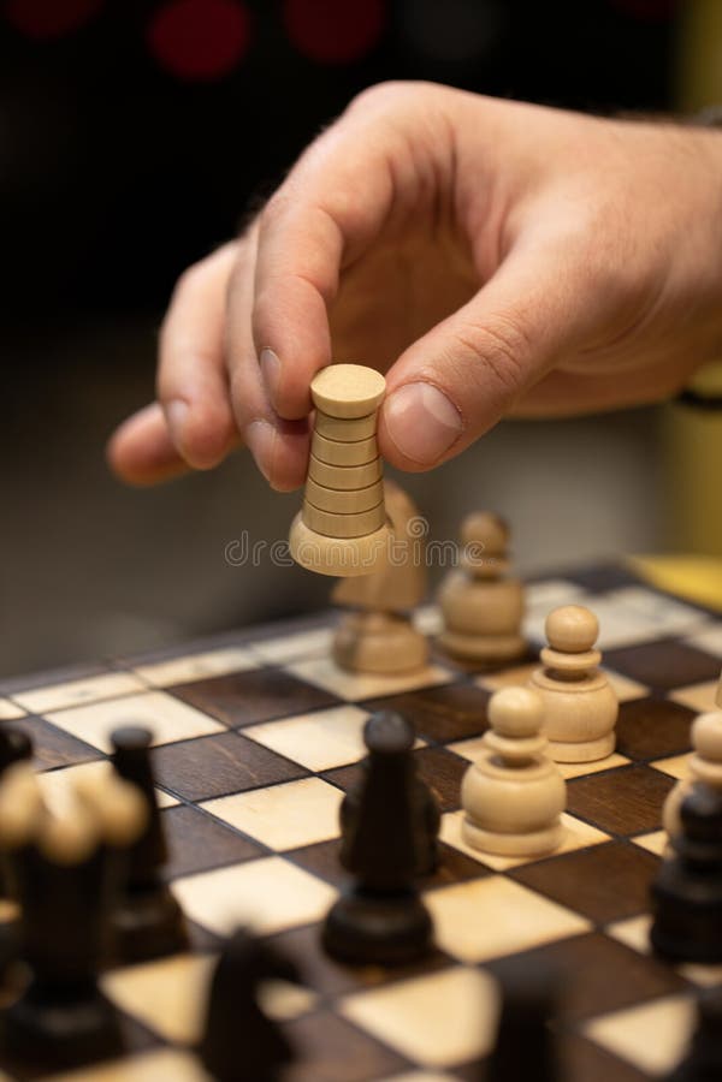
how wide the white pawn @ (514,782) is?
[a] 11 mm [b] 41 mm [c] 6 mm [d] 21 mm
=> [d]
What's the real length of the white rook chess piece @ (344,477), longest dimension?
[a] 48 mm [b] 95 mm
=> [a]
From the camera, how far is the white rook chess piece @ (344,477)?
[a] 195 mm [b] 333 mm [c] 567 mm
=> [c]
Figure out the length of the white pawn @ (514,782).
[a] 56 mm [b] 147 mm [c] 35 mm [d] 91 mm
=> [c]
